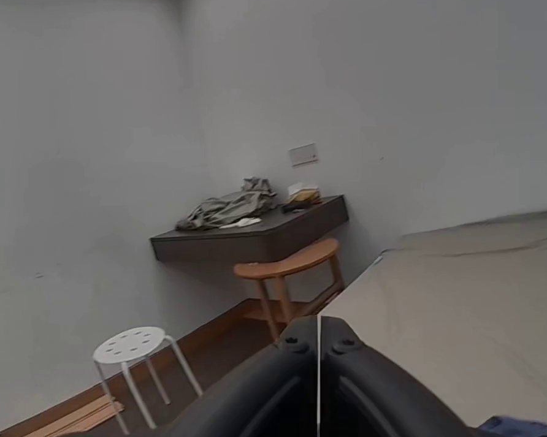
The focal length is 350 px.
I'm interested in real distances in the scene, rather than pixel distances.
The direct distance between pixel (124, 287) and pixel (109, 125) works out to 91 cm.
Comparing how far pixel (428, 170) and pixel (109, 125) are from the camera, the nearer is pixel (428, 170).
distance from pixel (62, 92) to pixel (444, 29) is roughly 196 cm
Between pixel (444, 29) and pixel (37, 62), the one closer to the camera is pixel (444, 29).
